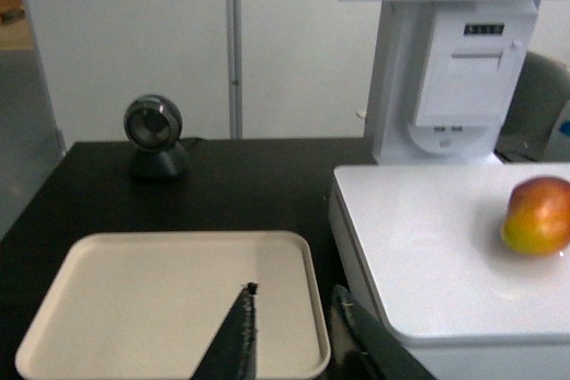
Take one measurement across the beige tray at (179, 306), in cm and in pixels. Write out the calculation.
Physical size ≈ 30.0 cm
Endpoints: (39, 308), (320, 306)
Size in the image = √((320 - 39)² + (308 - 306)²) = 281 px
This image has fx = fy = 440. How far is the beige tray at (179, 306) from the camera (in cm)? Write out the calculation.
Depth = focal length × physical size / size in the image = 440 × 30.0 / 281 = 47.0 cm
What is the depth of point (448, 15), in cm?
51.8
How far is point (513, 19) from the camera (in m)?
0.523
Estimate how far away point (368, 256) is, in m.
0.422
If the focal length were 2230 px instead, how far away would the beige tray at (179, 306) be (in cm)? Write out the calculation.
Depth = focal length × physical size / size in the image = 2230 × 30.0 / 281 = 238.1 cm
